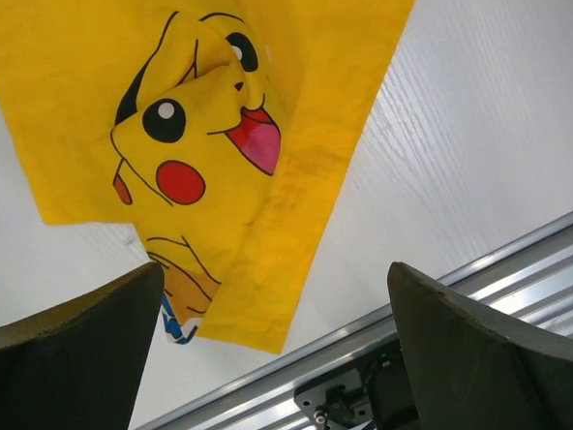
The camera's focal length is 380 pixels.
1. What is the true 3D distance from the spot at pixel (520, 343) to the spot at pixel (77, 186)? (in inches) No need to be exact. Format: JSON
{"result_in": 12}
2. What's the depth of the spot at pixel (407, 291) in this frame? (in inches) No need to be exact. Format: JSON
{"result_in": 5}
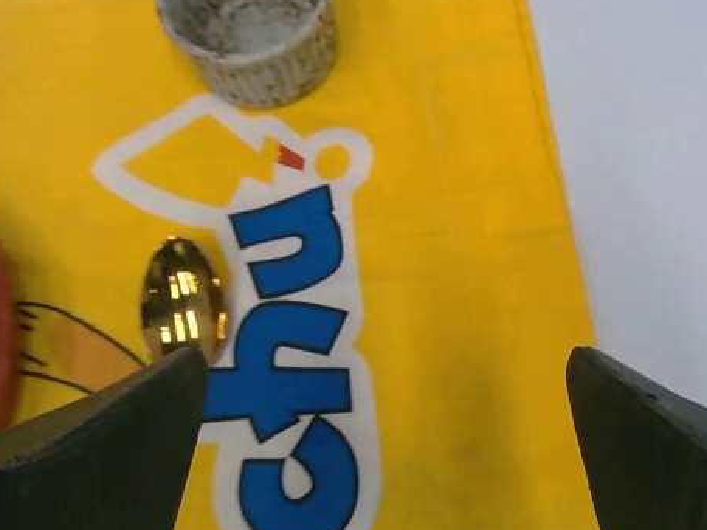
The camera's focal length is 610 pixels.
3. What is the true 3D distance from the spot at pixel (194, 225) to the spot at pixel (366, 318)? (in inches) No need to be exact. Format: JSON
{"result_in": 3}
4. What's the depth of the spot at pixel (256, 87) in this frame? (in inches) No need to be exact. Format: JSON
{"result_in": 10}
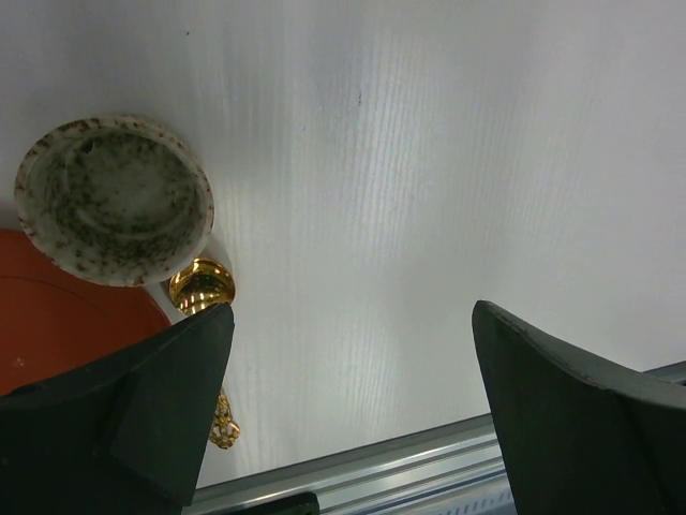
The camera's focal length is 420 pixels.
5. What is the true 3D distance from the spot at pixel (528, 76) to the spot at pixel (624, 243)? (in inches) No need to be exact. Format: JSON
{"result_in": 7}
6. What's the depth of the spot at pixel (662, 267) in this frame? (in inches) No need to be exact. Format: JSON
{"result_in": 14}
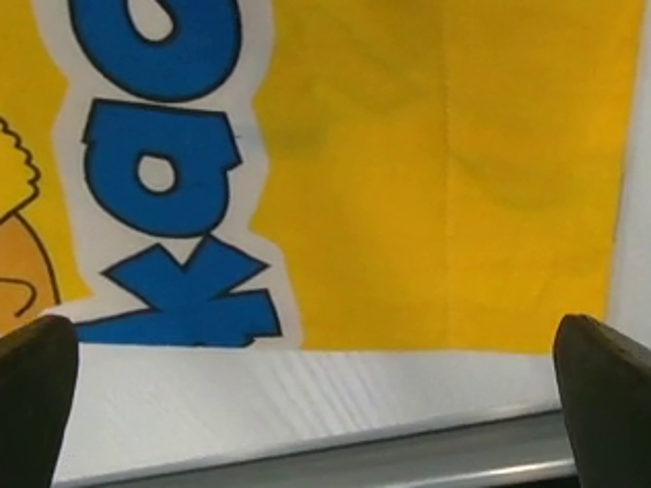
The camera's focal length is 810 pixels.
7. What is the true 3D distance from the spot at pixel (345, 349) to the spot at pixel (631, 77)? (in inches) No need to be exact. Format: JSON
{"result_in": 5}
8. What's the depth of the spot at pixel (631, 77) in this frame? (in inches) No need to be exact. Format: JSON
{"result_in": 7}
